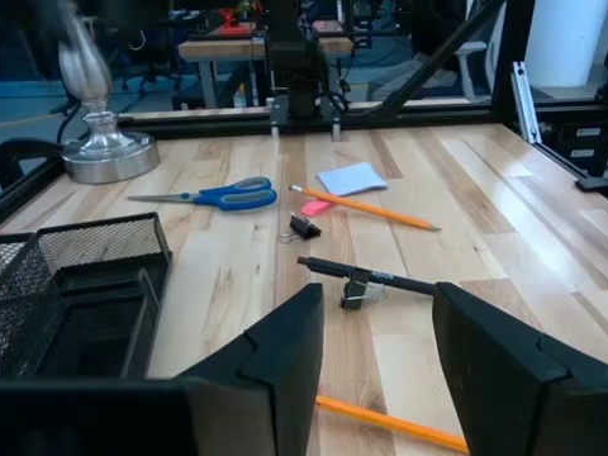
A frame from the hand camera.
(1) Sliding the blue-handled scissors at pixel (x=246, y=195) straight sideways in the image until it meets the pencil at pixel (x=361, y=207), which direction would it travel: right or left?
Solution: Right
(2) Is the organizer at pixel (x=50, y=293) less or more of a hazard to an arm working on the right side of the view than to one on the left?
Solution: Less
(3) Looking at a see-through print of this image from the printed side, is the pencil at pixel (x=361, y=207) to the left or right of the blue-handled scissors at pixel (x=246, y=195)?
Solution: Right
